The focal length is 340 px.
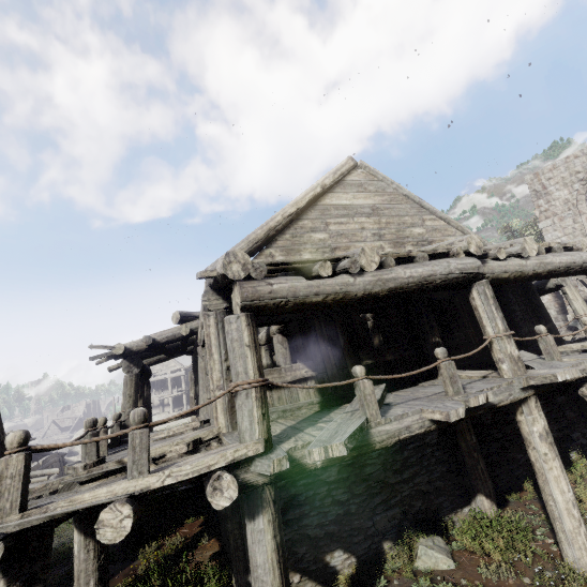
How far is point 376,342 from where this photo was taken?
43.4 feet

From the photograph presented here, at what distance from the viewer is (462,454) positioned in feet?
23.0

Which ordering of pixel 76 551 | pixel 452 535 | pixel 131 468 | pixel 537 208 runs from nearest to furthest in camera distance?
1. pixel 131 468
2. pixel 76 551
3. pixel 452 535
4. pixel 537 208

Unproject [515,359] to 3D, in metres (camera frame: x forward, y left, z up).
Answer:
(5.65, -3.81, -1.13)

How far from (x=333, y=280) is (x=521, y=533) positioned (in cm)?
528

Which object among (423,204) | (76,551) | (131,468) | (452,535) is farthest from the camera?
(423,204)

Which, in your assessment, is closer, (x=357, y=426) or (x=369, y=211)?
(x=357, y=426)

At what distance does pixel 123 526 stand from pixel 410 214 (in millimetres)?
9061

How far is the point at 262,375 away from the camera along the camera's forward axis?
4.54 meters

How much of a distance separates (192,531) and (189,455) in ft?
17.3

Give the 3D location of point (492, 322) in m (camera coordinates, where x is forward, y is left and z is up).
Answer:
(5.91, -3.54, -0.52)

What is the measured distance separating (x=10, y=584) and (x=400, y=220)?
945 cm

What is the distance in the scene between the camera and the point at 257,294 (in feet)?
15.9

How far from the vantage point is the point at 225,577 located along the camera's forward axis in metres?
6.36

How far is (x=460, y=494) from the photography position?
6.91 meters

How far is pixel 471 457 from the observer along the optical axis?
6931 millimetres

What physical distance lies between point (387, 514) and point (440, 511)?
1288 millimetres

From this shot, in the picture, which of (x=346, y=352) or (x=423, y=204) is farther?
(x=423, y=204)

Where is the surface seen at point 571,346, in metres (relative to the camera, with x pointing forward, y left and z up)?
(8.52, -7.24, -1.38)

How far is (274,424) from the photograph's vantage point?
5969mm

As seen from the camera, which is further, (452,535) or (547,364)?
(452,535)

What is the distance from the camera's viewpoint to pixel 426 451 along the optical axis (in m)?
7.00

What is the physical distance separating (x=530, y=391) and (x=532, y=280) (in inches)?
111
